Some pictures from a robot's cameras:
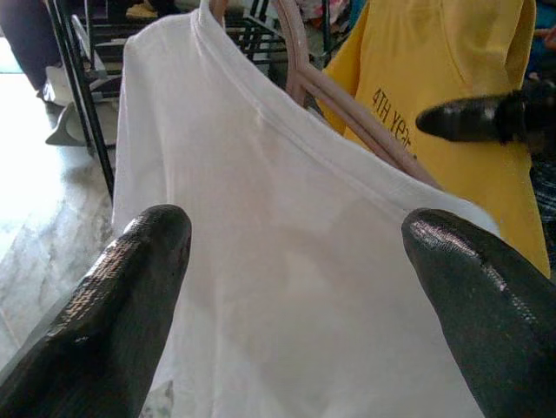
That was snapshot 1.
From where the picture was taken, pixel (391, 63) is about 34.9 cm away.
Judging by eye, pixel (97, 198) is 113.5 cm from the camera.
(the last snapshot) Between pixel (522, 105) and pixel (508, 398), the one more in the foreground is pixel (508, 398).
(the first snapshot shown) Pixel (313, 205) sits 15.9 cm from the camera.
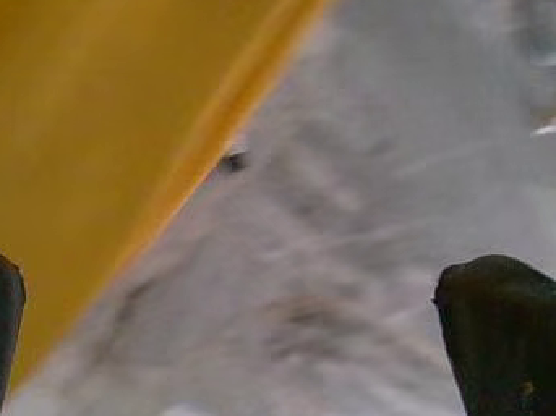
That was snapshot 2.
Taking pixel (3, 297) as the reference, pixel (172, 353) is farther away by 82.9 cm.
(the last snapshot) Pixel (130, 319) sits 89.3 cm from the camera.
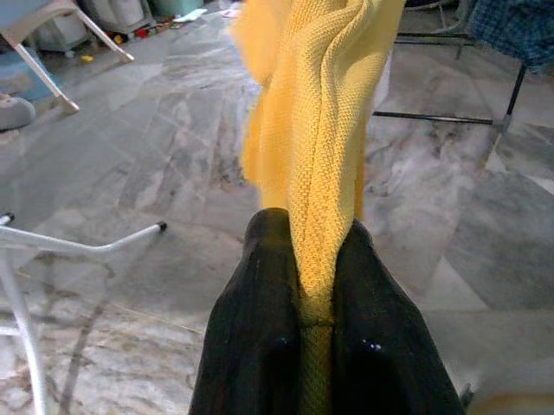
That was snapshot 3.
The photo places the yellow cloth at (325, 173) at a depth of 7.2 cm.
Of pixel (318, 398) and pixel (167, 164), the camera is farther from pixel (167, 164).
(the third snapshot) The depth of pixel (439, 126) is 133.1 cm.
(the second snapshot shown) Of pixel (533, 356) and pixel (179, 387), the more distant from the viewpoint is pixel (179, 387).
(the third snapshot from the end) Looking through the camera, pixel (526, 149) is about 22.6 cm away.
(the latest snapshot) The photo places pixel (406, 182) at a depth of 115.3 cm.
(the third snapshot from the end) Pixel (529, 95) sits 21.0 cm from the camera.
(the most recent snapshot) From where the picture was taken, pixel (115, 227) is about 106.7 cm away.
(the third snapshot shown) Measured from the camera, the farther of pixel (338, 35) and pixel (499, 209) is pixel (499, 209).
